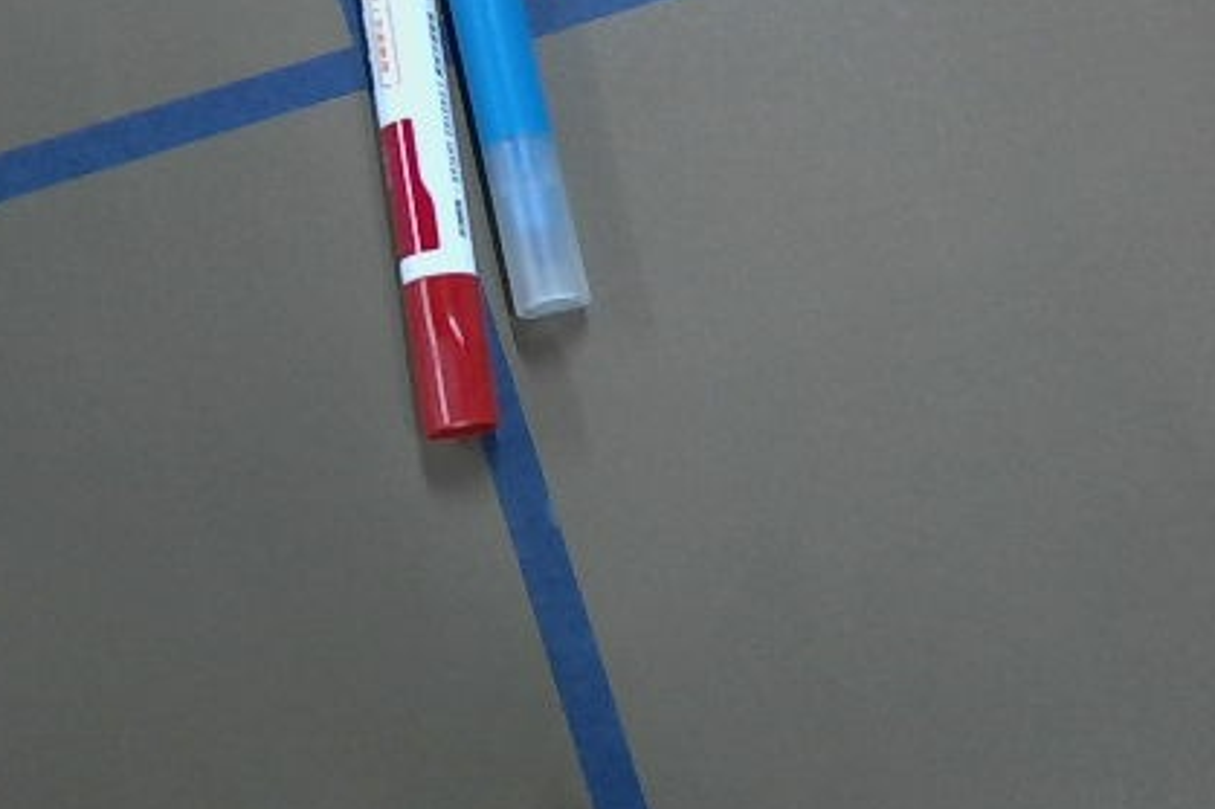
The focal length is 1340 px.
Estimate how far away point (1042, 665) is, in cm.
26.7
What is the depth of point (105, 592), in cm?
26.3
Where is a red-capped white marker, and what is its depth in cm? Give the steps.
Position in the image: (442, 300)
Endpoints: (376, 106), (448, 95)
Size in pixels = √((448 − 376)² + (106 − 95)²) = 73 px
True size ≈ 1.5 cm
Depth = focal length × true size / size in pixels = 1340 × 1.5 / 73 = 27.5 cm
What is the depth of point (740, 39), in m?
0.289
